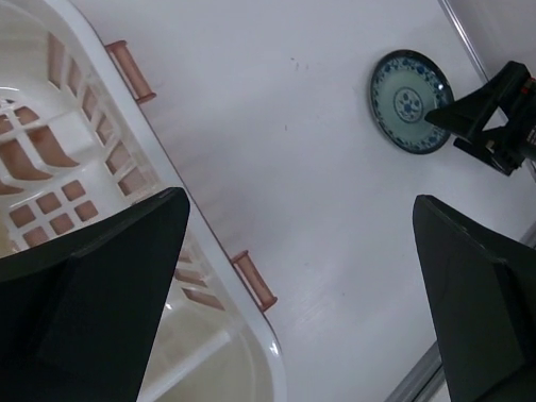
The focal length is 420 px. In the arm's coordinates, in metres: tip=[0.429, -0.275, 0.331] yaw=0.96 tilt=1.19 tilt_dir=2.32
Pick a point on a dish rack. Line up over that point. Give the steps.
Dish rack: at (67, 149)
Spot straight below the gripper: (202, 226)
Gap right in the picture ≈ -0.094 m
Gap up in the picture ≈ 0.067 m
Picture right, in the arm's axes = (cos(yaw), sin(yaw)) = (cos(0.96), sin(0.96)) = (0.574, 0.819)
Picture up, in the arm's axes = (-sin(yaw), cos(yaw)) = (-0.819, 0.574)
Move = gap right × picture right + gap up × picture up = -0.094 × (0.574, 0.819) + 0.067 × (-0.819, 0.574) = (-0.109, -0.039) m
New position = tip + move = (0.429, -0.275) + (-0.109, -0.039) = (0.320, -0.314) m
Distance to move = √((-0.109)² + (-0.039)²) = 0.116 m
Lined up before the move (within 0.02 m)? 0.116 ≥ 0.02, so no
